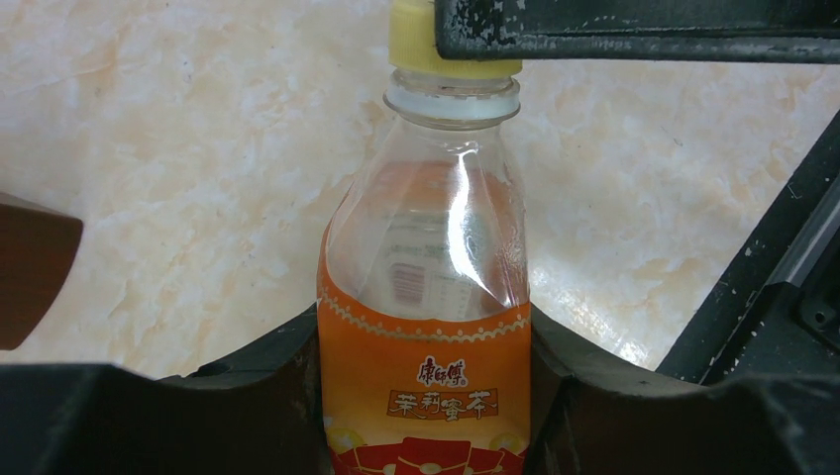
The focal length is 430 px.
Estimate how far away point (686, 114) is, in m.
0.340
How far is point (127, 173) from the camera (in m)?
0.304
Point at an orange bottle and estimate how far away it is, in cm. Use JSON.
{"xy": [424, 304], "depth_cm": 8.9}
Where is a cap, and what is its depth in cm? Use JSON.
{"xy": [412, 51], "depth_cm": 8.4}
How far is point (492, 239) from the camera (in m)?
0.094
